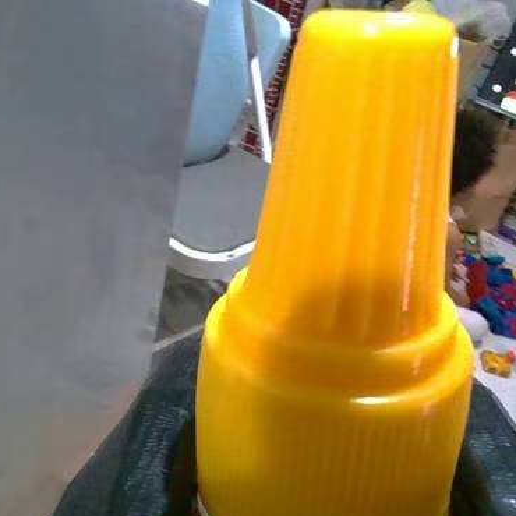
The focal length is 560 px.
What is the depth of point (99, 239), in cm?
48.8
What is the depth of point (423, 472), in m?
0.059
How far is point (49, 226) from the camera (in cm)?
41.8
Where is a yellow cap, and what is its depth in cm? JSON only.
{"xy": [338, 361], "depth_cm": 5.6}
